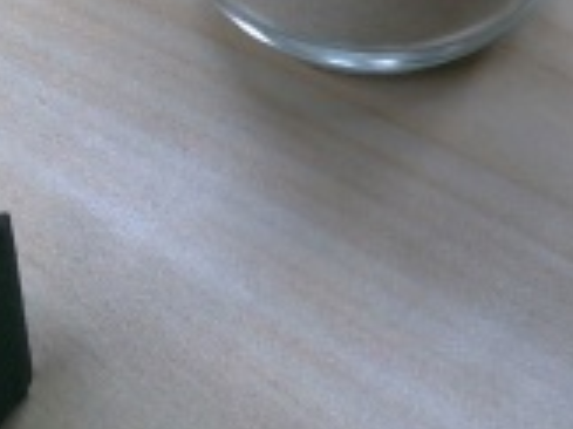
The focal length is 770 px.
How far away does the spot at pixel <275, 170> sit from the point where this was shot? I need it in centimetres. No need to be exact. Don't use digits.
fifteen centimetres
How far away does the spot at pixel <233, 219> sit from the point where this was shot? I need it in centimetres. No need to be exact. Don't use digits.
fourteen centimetres
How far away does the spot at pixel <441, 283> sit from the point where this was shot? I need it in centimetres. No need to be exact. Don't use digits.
thirteen centimetres
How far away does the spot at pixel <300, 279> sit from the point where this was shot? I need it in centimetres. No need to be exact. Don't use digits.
fourteen centimetres
